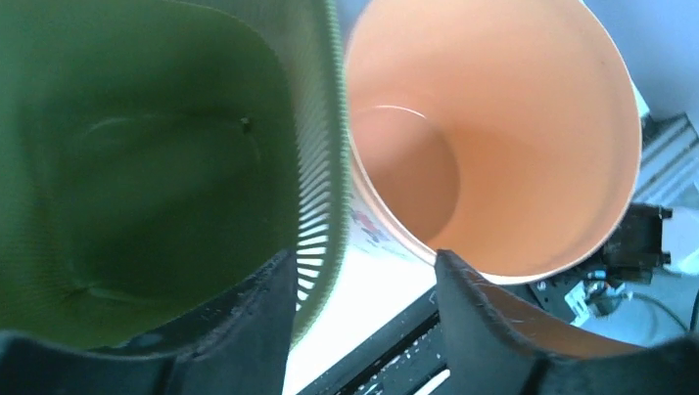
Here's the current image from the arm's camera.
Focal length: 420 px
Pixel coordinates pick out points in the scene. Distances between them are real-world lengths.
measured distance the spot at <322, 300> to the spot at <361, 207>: 10 cm
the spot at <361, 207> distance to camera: 28 cm
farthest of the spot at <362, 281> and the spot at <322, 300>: The spot at <362, 281>
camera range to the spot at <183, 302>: 45 cm
